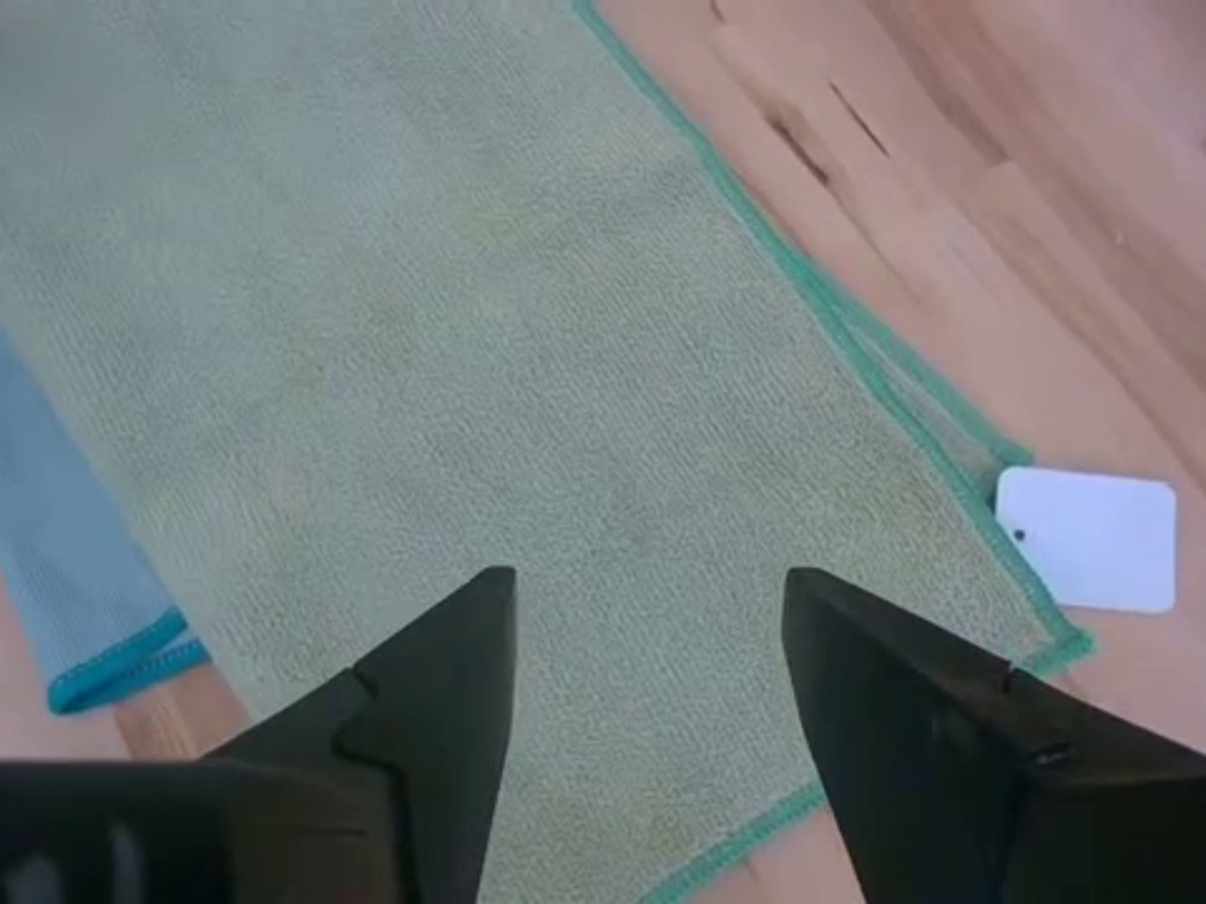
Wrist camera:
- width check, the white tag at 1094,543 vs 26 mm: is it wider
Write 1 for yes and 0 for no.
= 1
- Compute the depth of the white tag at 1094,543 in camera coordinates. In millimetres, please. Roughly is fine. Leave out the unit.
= 217
